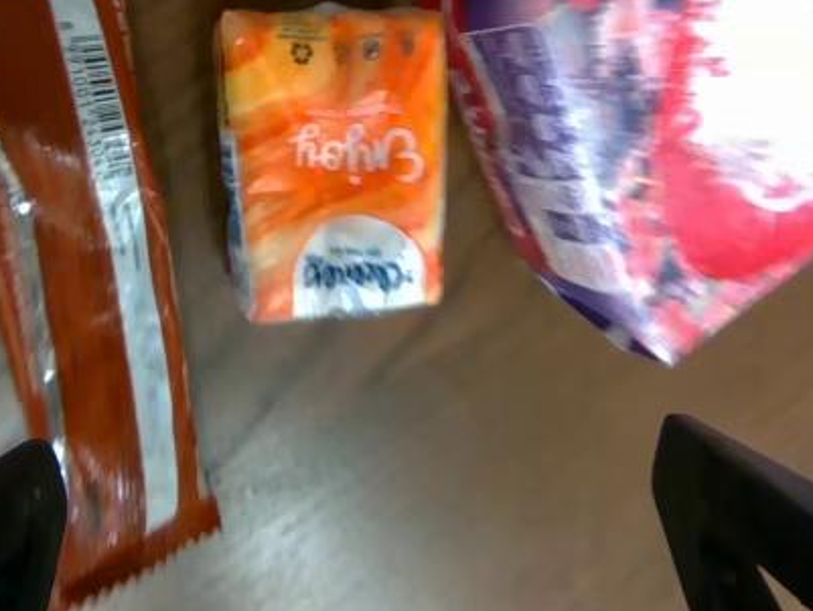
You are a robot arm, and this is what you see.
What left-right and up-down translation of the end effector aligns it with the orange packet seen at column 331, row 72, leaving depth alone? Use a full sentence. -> To aim the arm at the orange packet seen at column 331, row 72, jog it 0.2 centimeters left and 4.5 centimeters up.
